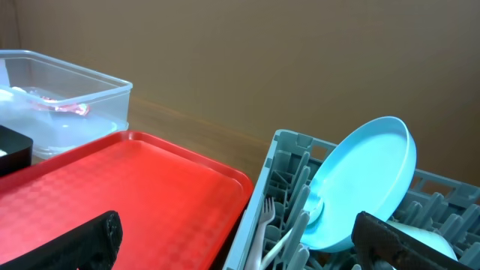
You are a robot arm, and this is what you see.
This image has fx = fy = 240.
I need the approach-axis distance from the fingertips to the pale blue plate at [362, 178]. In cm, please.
Approx. 18 cm
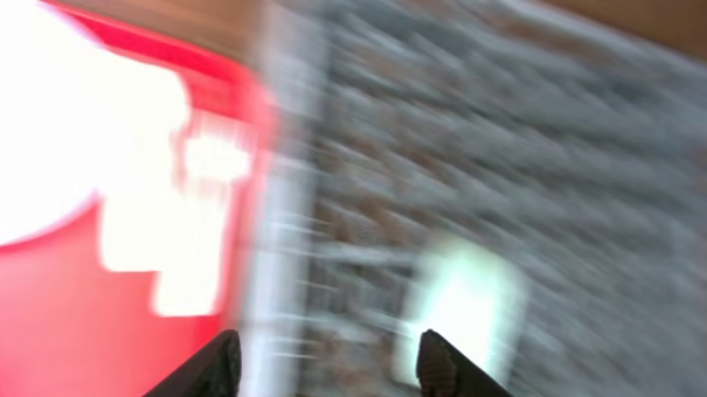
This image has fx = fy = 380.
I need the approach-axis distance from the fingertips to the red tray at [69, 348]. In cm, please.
Approx. 13 cm
